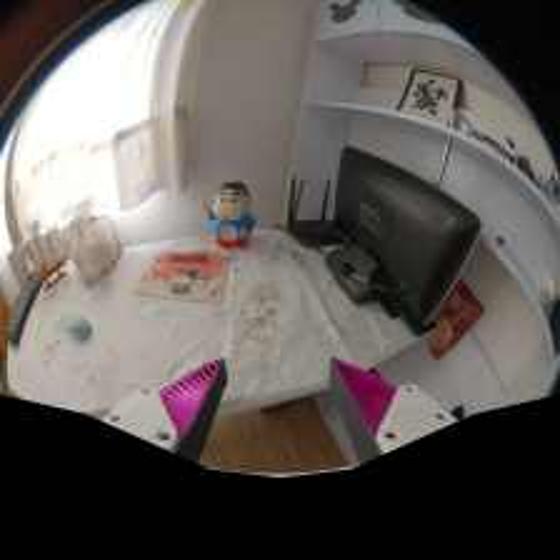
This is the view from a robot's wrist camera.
| depth of the point at (351, 386) | 10.9 cm |
| the black monitor at (401, 226) depth | 44.8 cm |
| measured distance the black monitor at (401, 226) to the orange booklet at (181, 276) | 59.5 cm |
| the white table at (263, 351) distance from viewpoint | 45.6 cm |
| camera depth of the orange booklet at (181, 276) | 58.3 cm |
| nearer the camera, the point at (248, 166) or the point at (336, 176) | the point at (248, 166) |
| the point at (293, 451) camera range | 89.3 cm |
